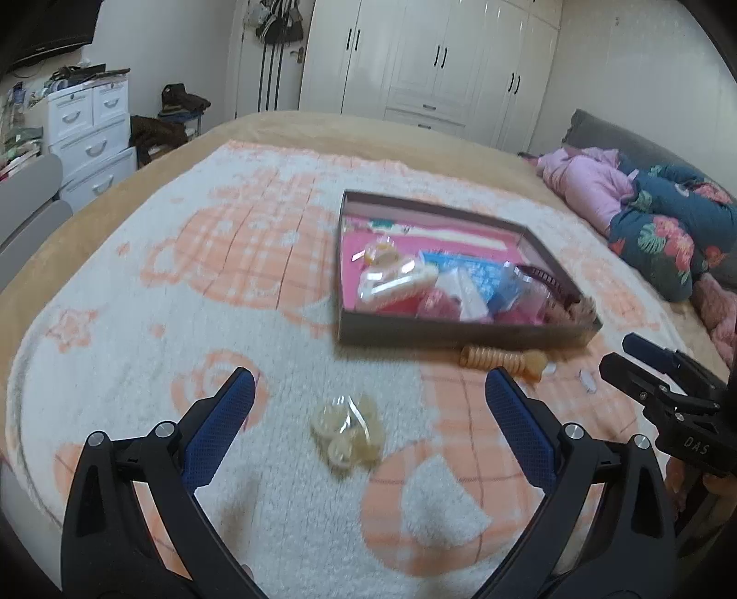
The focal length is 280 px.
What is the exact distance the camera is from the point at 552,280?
28.5 centimetres

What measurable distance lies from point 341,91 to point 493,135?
1564mm

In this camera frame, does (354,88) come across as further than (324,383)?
Yes

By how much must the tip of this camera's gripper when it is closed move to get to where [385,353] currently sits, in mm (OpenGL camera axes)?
(14, -12, -90)

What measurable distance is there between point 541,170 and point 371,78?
1759 millimetres

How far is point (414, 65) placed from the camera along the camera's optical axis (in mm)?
1939

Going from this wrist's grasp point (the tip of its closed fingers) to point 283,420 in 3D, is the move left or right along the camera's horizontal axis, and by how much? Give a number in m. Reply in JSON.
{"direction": "left", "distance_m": 0.053}

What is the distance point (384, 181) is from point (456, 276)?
12.23 inches

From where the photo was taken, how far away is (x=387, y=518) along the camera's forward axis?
0.405 feet

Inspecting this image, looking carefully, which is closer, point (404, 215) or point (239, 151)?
point (404, 215)

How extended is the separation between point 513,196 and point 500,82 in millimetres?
2387

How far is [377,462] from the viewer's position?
152mm

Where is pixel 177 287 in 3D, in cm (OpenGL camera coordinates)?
(-18.2, 0.6, -22.7)

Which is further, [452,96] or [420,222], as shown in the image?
[452,96]

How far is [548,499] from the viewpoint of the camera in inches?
1.65

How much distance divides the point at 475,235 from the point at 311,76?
2.533m

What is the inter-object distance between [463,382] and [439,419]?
0.042 meters

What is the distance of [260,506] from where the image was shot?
11.6 centimetres

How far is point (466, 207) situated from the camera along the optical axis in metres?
0.491

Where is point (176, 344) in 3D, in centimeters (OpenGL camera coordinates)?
(-14.9, -4.0, -18.2)

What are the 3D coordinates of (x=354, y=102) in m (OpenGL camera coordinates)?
(-0.126, 1.755, -2.185)

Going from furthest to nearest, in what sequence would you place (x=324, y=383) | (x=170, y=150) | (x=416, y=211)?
(x=170, y=150) > (x=416, y=211) > (x=324, y=383)

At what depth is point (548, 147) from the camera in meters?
2.143

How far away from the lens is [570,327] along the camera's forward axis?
0.235m

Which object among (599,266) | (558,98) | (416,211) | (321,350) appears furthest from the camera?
(558,98)

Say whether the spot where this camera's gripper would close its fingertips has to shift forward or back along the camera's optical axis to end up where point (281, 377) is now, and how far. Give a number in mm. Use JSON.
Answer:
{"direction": "forward", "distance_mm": 53}

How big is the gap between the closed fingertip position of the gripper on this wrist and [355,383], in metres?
0.071
